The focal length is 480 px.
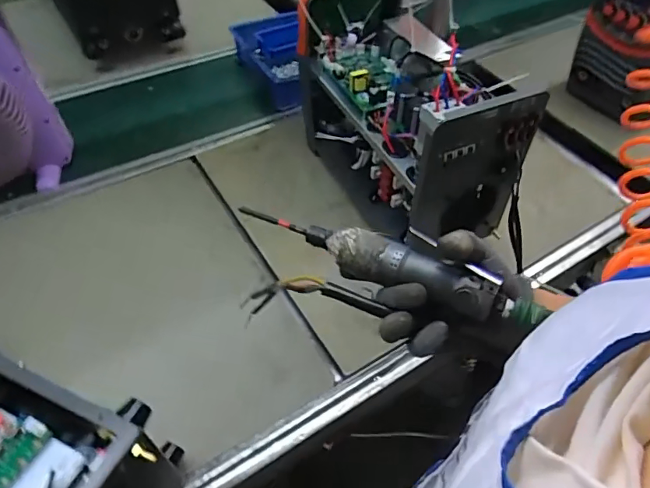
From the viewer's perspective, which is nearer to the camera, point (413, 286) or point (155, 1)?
point (413, 286)

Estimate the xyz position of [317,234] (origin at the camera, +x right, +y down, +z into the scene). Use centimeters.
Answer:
(-0.7, -0.9, 45.5)

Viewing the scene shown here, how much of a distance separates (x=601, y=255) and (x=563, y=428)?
2.595 ft

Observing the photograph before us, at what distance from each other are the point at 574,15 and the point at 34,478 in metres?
1.837

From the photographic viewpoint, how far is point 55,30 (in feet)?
3.920

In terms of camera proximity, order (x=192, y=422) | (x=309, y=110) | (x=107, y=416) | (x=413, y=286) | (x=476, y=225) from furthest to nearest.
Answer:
(x=309, y=110), (x=476, y=225), (x=192, y=422), (x=107, y=416), (x=413, y=286)

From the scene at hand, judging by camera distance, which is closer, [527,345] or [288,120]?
[527,345]

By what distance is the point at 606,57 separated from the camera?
1.091 meters

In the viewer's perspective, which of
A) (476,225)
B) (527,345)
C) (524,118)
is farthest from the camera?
(476,225)

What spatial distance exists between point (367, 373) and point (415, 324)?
35.5 centimetres

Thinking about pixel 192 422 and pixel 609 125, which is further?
pixel 609 125

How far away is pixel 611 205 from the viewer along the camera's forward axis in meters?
1.026

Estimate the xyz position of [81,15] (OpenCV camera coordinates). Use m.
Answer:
(-0.605, -0.572, 1.266)

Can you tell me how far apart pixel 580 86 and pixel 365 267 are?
3.600 feet

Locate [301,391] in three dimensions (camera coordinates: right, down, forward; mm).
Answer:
(-35, 231, 759)

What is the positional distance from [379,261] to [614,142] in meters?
1.071

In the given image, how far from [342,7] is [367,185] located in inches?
12.67

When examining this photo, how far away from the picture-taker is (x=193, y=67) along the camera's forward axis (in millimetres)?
1291

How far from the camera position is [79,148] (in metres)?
1.116

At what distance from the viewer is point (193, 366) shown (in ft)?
2.495

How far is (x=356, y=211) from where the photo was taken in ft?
3.201

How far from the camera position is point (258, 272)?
0.853 m

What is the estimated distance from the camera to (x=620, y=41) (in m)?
1.045
